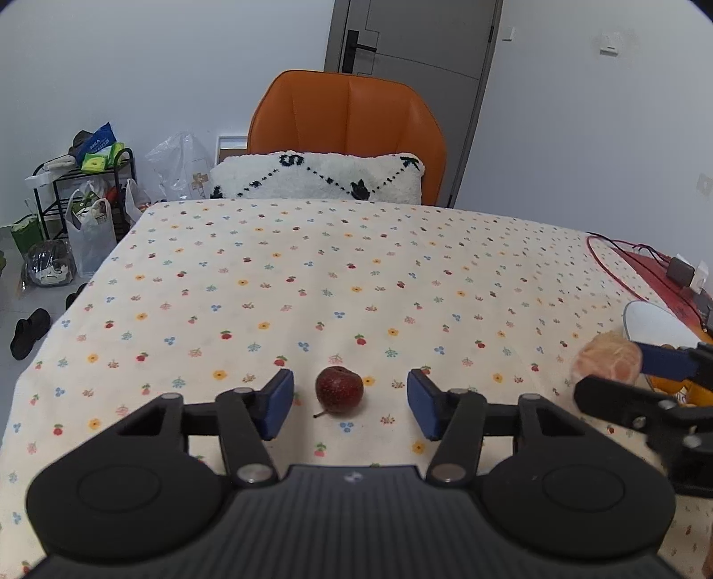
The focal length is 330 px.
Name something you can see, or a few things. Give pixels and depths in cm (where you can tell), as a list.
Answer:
- small dark red fruit [339, 390]: 16.0 cm
- red cable [602, 265]
- flowered tablecloth [339, 276]: 26.9 cm
- orange chair [348, 129]: 76.1 cm
- white patterned cushion [317, 176]: 64.5 cm
- small adapter [680, 270]

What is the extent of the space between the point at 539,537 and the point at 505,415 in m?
0.058

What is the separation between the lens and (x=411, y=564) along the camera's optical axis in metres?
0.036

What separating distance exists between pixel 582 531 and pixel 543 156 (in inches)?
60.42

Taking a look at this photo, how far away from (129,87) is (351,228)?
5.716 ft

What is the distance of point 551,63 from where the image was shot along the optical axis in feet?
3.249

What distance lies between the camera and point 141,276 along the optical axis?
0.233 metres

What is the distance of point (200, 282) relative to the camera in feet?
0.782

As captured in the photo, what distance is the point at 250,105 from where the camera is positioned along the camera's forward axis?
1422mm

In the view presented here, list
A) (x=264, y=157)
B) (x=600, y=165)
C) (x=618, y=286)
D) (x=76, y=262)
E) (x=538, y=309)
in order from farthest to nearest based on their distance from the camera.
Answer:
(x=76, y=262) > (x=600, y=165) > (x=264, y=157) > (x=618, y=286) > (x=538, y=309)

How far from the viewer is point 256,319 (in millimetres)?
217

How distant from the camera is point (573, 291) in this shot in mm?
316

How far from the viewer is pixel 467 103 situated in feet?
5.188

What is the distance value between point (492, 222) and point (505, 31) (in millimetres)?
1681

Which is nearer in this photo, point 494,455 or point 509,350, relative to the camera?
point 494,455

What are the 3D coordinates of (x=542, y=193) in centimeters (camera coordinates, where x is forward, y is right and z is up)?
(121.4, 82.2, 44.9)

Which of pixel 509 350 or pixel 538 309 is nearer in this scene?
pixel 509 350

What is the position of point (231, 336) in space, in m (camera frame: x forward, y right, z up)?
(0.201, -0.077, -0.025)
